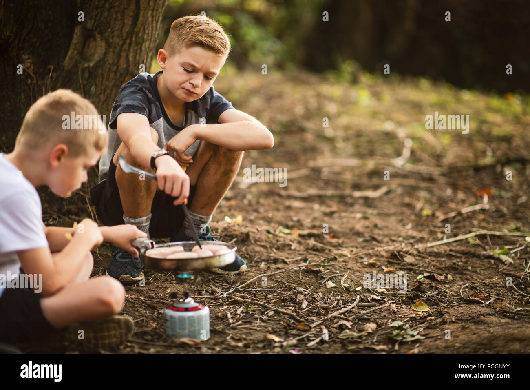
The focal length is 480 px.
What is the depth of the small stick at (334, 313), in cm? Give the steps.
Endpoints: (311, 327), (359, 297)
Real size ≈ 31.2 cm
Size in the image = √((359 - 311)² + (327 - 297)²) = 57 px
Distance = focal length × real size / size in the image = 480 × 31.2 / 57 = 262.7 cm
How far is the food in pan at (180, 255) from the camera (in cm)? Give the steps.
Endpoints: (165, 257), (198, 256)
Real size ≈ 13.9 cm
Size in the image = √((198 - 165)² + (257 - 256)²) = 33 px
Distance = focal length × real size / size in the image = 480 × 13.9 / 33 = 202.2 cm
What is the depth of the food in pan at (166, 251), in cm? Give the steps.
Endpoints: (144, 253), (184, 250)
Real size ≈ 17.8 cm
Size in the image = √((184 - 144)² + (253 - 250)²) = 40 px
Distance = focal length × real size / size in the image = 480 × 17.8 / 40 = 213.6 cm
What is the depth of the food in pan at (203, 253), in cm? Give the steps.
Endpoints: (191, 252), (213, 253)
Real size ≈ 9.6 cm
Size in the image = √((213 - 191)² + (253 - 252)²) = 22 px
Distance = focal length × real size / size in the image = 480 × 9.6 / 22 = 209.5 cm
